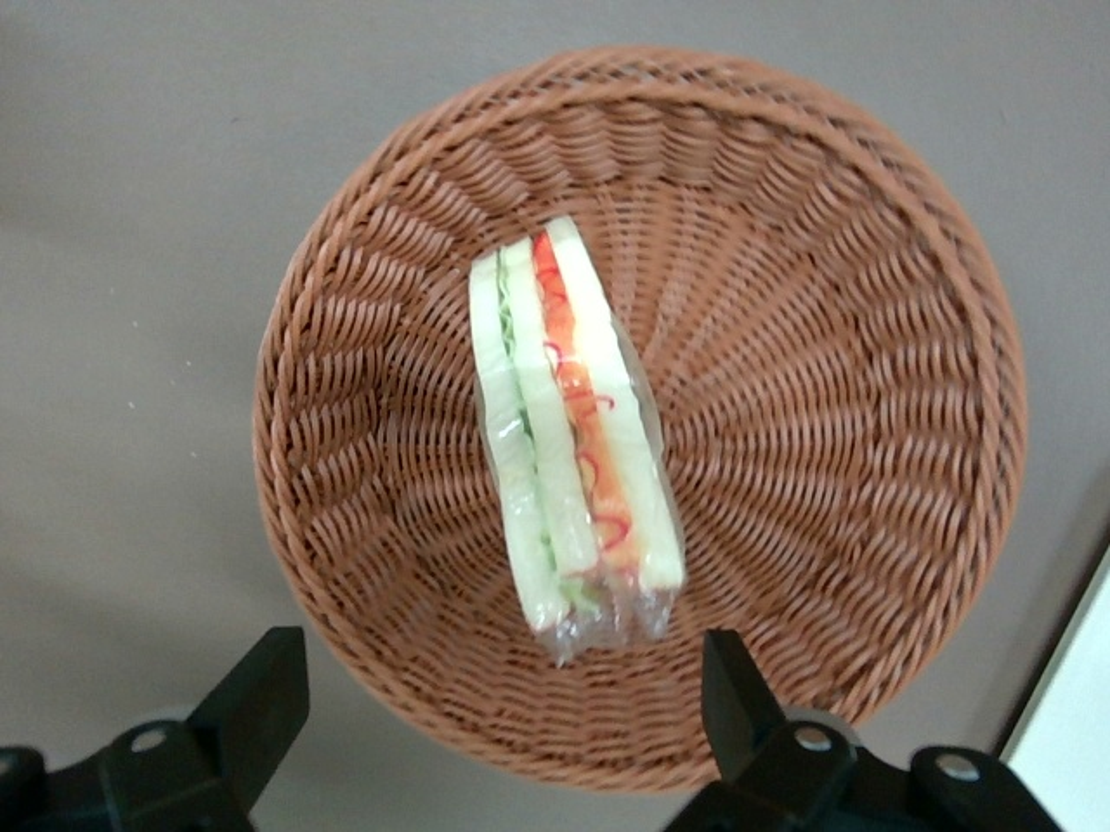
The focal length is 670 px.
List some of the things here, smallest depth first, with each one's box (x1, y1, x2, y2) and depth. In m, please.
- wrapped sandwich: [470, 218, 685, 664], 0.203 m
- brown wicker basket: [255, 49, 1025, 790], 0.282 m

